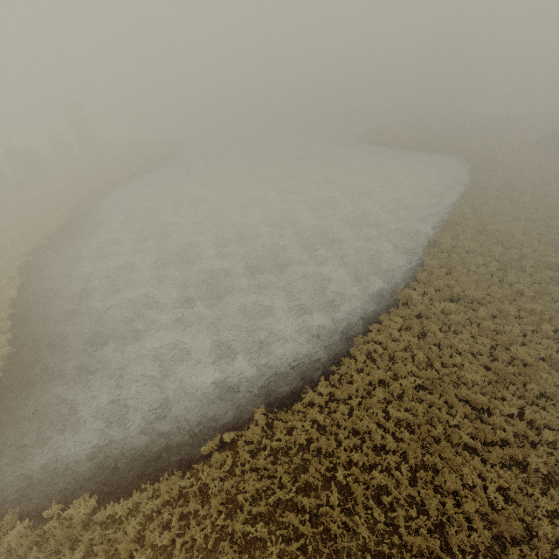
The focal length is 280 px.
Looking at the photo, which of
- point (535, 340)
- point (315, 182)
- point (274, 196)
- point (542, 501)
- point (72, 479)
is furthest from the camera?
point (315, 182)

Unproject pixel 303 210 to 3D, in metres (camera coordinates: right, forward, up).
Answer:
(2.42, 28.14, 6.90)

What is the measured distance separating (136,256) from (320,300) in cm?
1499

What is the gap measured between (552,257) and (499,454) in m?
15.7

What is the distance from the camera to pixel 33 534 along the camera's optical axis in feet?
28.0

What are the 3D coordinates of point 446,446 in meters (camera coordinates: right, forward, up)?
(5.78, 9.66, -5.78)

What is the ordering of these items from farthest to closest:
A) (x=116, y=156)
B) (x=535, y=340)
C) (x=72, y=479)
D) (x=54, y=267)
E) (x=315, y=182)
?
1. (x=116, y=156)
2. (x=315, y=182)
3. (x=54, y=267)
4. (x=535, y=340)
5. (x=72, y=479)

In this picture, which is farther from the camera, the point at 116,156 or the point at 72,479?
the point at 116,156

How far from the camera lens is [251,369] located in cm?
1332

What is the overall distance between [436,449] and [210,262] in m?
17.2

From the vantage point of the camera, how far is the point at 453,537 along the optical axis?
310 inches

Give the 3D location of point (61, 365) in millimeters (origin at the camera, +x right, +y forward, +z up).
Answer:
(-10830, 13891, -4276)

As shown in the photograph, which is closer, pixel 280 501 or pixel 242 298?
pixel 280 501

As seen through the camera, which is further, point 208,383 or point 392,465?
point 208,383

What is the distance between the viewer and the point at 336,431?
10711mm

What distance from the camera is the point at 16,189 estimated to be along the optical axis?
3306 cm

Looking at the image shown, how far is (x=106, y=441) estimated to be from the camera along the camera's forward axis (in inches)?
432

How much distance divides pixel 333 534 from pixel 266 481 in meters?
2.39

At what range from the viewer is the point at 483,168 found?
33.7m
